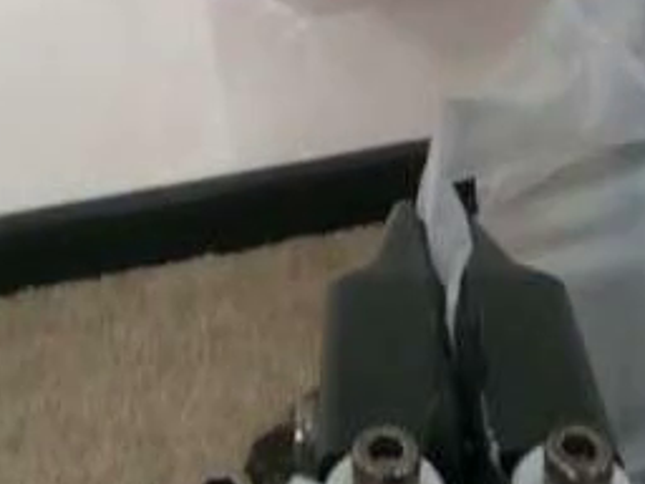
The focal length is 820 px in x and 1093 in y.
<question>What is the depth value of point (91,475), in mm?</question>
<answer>485 millimetres.</answer>
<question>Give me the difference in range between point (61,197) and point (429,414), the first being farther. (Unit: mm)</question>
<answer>394 millimetres.</answer>
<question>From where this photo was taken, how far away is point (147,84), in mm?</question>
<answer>458 millimetres.</answer>
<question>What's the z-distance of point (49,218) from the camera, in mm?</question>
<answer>501 millimetres.</answer>
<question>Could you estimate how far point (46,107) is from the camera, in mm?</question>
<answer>452 millimetres.</answer>
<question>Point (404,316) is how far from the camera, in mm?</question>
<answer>113 millimetres.</answer>
